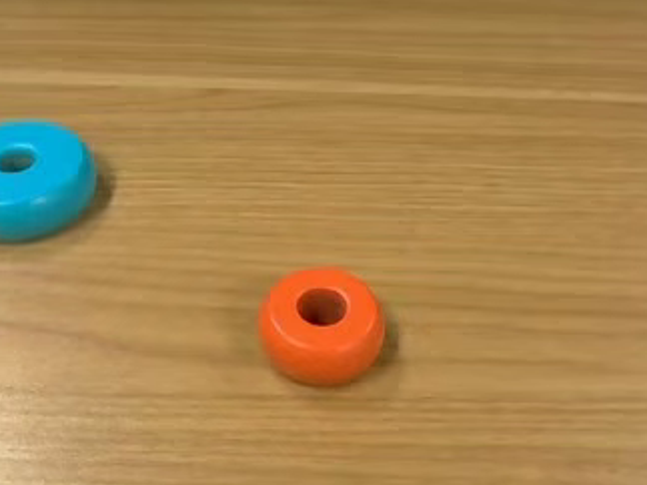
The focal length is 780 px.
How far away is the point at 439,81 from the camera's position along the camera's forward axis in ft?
1.38

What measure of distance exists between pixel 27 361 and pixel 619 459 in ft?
0.66

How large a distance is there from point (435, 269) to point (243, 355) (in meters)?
0.09

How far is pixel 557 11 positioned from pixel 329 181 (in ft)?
0.77

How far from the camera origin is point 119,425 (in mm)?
256

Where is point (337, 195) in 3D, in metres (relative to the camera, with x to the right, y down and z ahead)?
(0.006, -0.021, 0.345)

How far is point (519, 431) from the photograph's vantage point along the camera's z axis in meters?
0.26

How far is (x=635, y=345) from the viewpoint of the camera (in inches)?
11.53

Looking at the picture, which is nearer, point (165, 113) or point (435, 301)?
point (435, 301)

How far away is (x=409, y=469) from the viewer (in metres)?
0.25

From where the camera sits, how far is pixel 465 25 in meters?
0.47

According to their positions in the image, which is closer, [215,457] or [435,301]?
[215,457]

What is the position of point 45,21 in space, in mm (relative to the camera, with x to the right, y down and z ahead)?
(-163, -129, 444)

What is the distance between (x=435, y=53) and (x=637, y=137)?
0.12 meters

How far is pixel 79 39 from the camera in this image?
1.412 ft

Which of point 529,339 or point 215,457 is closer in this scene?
point 215,457

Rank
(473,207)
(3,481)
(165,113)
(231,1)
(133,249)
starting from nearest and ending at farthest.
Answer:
(3,481) < (133,249) < (473,207) < (165,113) < (231,1)

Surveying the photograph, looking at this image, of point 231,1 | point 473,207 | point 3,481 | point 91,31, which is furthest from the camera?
point 231,1

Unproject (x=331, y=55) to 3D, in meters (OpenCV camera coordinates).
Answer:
(0.005, -0.106, 0.433)

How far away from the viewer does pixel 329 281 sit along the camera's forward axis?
0.917 ft

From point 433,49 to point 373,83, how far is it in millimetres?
56

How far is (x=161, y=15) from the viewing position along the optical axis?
1.495 feet

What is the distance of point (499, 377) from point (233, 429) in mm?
95
